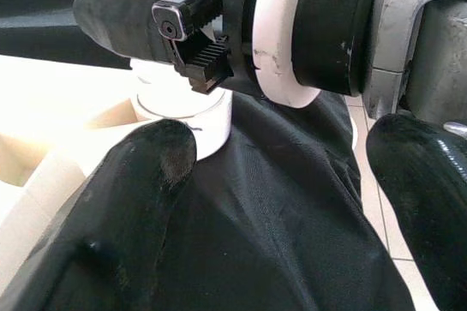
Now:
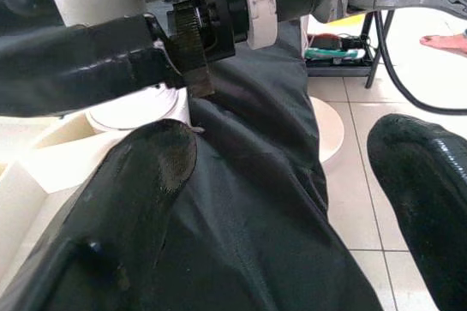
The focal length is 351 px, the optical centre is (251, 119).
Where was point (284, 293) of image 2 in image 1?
[321, 284]
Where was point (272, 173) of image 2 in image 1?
[308, 165]
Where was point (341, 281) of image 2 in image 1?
[377, 276]
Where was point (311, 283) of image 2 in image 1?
[347, 276]
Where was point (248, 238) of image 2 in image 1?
[284, 227]
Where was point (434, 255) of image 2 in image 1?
on the gripper
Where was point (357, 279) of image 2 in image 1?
[394, 276]
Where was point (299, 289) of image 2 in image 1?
[335, 281]
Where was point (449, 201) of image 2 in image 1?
on the gripper
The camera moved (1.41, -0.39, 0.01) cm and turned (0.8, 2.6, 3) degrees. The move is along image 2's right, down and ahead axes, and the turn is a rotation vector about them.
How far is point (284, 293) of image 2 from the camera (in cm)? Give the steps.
In image 1: (321, 284)
Lens distortion: small
Without the rotation = (321, 284) rotated by (-0.8, -2.6, -3) degrees = (314, 285)
Shift in x = 314 - 284 = 30 px
Pixels from centre = 314 - 251 = 63 px
Depth = (focal length × move right - pixels from centre × move ahead) / shift = (351 × 1.41 - 63 × 0.01) / 30 = (494.91 - 0.63) / 30 = 494.28 / 30 = 16.5 cm
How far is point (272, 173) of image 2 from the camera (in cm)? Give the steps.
In image 1: (308, 165)
Lens distortion: small
Without the rotation = (308, 165) rotated by (-0.8, -2.6, -3) degrees = (294, 167)
Shift in x = 294 - 272 = 22 px
Pixels from centre = 294 - 251 = 43 px
Depth = (focal length × move right - pixels from centre × move ahead) / shift = (351 × 1.41 - 43 × 0.01) / 22 = (494.91 - 0.43) / 22 = 494.48 / 22 = 22.5 cm
